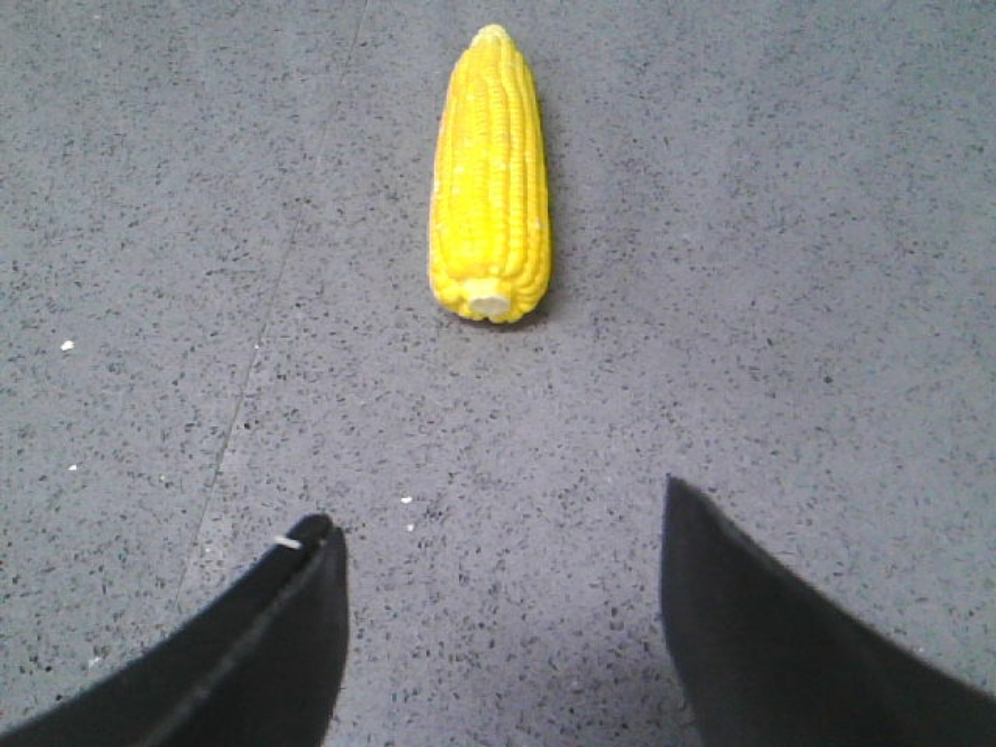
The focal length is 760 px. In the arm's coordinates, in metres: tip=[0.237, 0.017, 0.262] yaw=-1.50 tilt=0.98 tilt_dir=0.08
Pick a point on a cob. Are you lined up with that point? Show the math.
Cob: pixel (489, 224)
Going straight down, the gripper lands at: (526, 744)
Error right in the image ≈ -0.007 m
Error up in the image ≈ 0.178 m
Image right, in the arm's axes = (cos(yaw), sin(yaw)) = (cos(-1.50), sin(-1.50)) = (0.071, -0.997)
Image up, in the arm's axes = (-sin(yaw), cos(yaw)) = (0.997, 0.071)
Move = error right · image right + error up · image up = -0.007 · (0.071, -0.997) + 0.178 · (0.997, 0.071) = (0.177, 0.020) m
Target = tip + move = (0.237, 0.017) + (0.177, 0.020) = (0.414, 0.037) m
Distance to move = √(0.177² + 0.020²) = 0.178 m
Lined up (within 0.02 m)? 0.178 ≥ 0.02, so no
